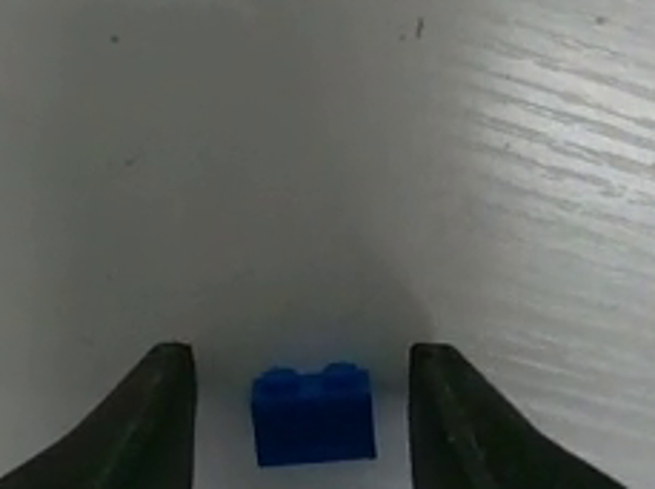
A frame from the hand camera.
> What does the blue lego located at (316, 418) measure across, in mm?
16 millimetres.
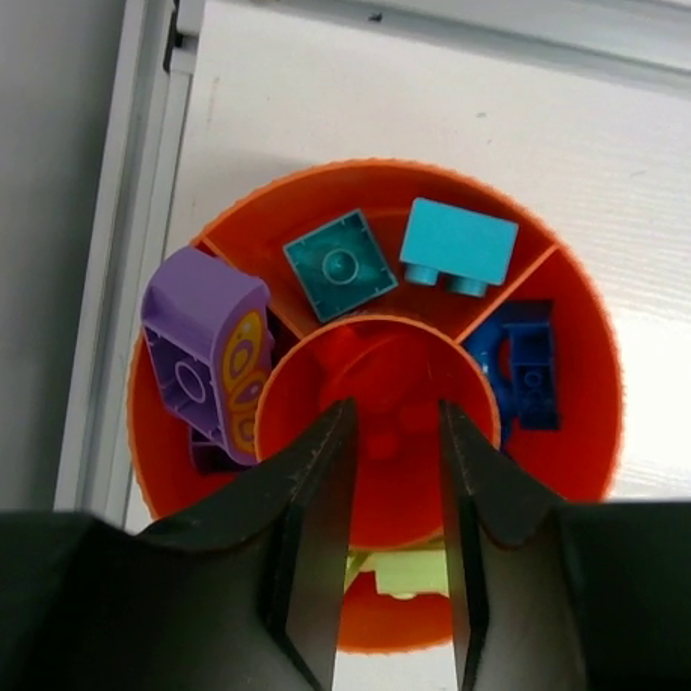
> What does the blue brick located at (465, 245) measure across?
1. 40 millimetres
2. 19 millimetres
2. 19 millimetres
